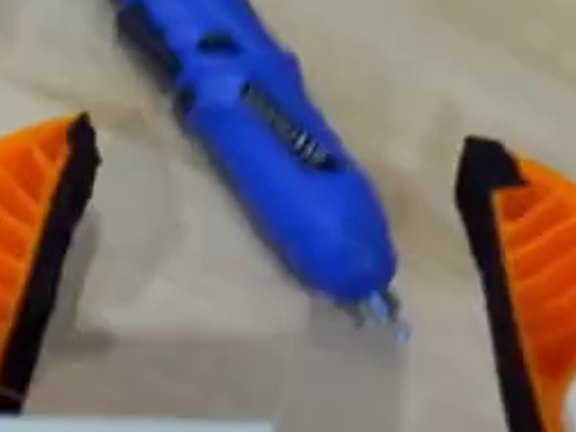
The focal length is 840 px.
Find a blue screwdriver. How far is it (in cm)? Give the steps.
Pixel: (229, 97)
Edge pixels: (188, 135), (294, 59)
Size in the image = √((294 − 188)² + (135 − 59)²) = 130 px
True size ≈ 5.2 cm
Distance = focal length × true size / size in the image = 840 × 5.2 / 130 = 33.6 cm
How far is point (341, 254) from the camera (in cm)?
31.4
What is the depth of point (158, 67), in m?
0.34
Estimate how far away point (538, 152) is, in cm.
41.0
